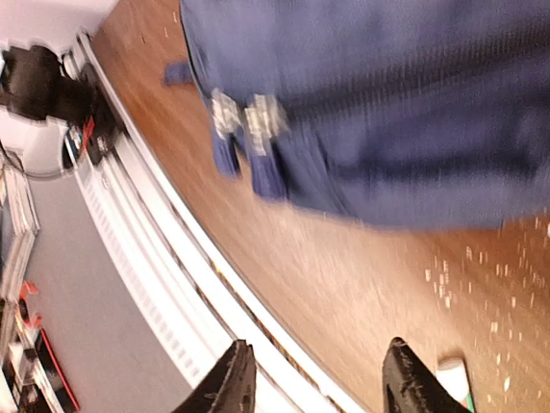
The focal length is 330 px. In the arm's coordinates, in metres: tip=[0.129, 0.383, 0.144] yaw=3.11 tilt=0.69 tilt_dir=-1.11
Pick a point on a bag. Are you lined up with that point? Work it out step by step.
Bag: at (404, 77)
Spot straight below the gripper: (388, 289)
Gap right in the picture ~ 0.033 m
Gap up in the picture ~ 0.072 m
Picture right, in the arm's axes = (cos(yaw), sin(yaw)) = (cos(3.11), sin(3.11)) = (-1.000, 0.032)
Picture up, in the arm's axes = (-sin(yaw), cos(yaw)) = (-0.032, -1.000)
Move = gap right * picture right + gap up * picture up = 0.033 * (-1.000, 0.032) + 0.072 * (-0.032, -1.000) = (-0.035, -0.071) m
Target = tip + move = (0.129, 0.383) + (-0.035, -0.071) = (0.094, 0.312) m
Length of the move = sqrt((-0.035)**2 + (-0.071)**2) = 0.079 m
Lined up (within 0.02 m)? 0.079 >= 0.02, so no
